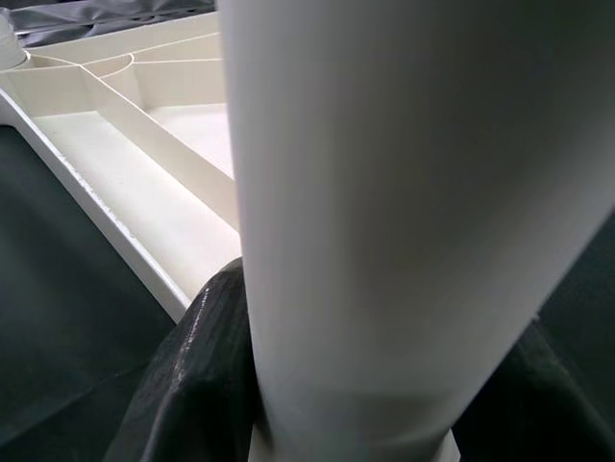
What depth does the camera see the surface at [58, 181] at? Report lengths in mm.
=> 208 mm.
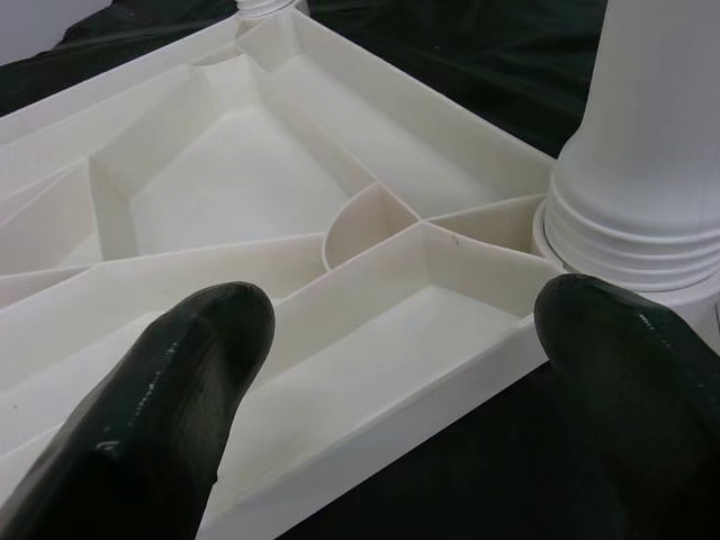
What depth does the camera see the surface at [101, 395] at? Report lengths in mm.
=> 60 mm.
